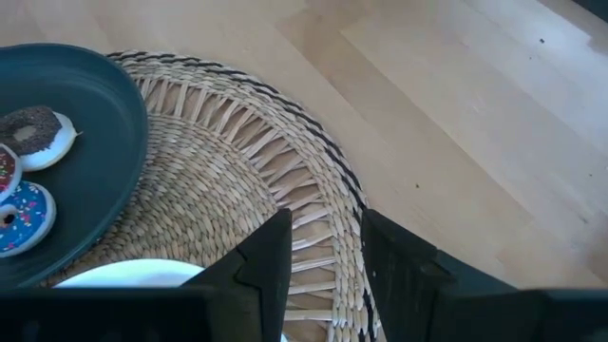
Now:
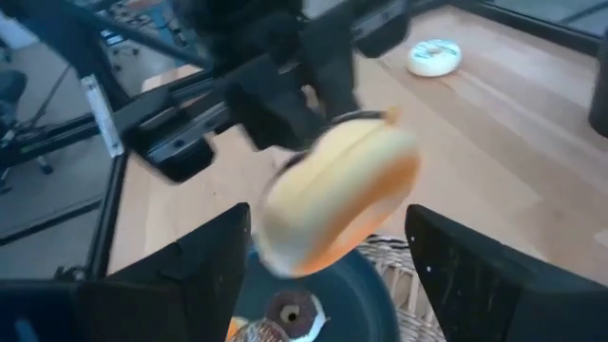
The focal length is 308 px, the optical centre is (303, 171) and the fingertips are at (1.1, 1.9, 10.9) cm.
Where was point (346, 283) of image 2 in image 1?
[100, 94]
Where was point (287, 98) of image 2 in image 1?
out of view
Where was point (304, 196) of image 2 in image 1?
out of view
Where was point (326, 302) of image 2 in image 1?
[75, 118]
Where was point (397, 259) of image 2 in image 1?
[166, 72]
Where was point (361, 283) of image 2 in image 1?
[117, 93]
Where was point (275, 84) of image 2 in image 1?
out of view
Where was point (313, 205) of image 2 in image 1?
out of view
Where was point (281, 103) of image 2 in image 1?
out of view
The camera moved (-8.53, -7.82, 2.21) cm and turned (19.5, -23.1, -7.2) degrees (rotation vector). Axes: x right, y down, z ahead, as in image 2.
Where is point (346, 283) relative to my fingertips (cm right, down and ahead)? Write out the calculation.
Match in image 1: (100, 94)
Lens distortion: small
With the camera's turn undone = (100, 94) rotated by (-19.5, 23.1, 7.2) degrees = (254, 191)
Disparity in x = 254 − 346 = -92 px
Pixels from centre = 254 − 303 = -49 px
Depth = (focal length × move right − pixels from centre × move ahead) / disparity = (308 × (-8.53) − (-49) × 2.21) / (-92) = (-2627.24 − (-108.29)) / (-92) = -2518.95 / (-92) = 27.4 cm
Right of the camera = (x − centre x) × depth / focal length = (346 − 303) × 27.4 / 308 = 3.8 cm
Down from the camera = (y − centre y) × depth / focal length = (283 − 171) × 27.4 / 308 = 10.0 cm
From the fingertips = (right, down, depth) − fingertips = (3.8, 10.0, 27.4) − (1.1, 1.9, 10.9) = (2.7, 8.1, 16.5) cm
Between the fingers? no
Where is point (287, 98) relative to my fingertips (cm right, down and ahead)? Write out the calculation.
Match in image 1: out of view, so can't triangulate
Depth ≈ 15.0 cm
Right of the camera = (x − centre x) × depth / focal length = (287 − 303) × 15.0 / 308 = -0.8 cm
Down from the camera = (y − centre y) × depth / focal length = (98 − 171) × 15.0 / 308 = -3.6 cm
From the fingertips = (right, down, depth) − fingertips = (-0.8, -3.6, 15.0) − (1.1, 1.9, 10.9) = (-1.9, -5.5, 4.1) cm
Between the fingers? no
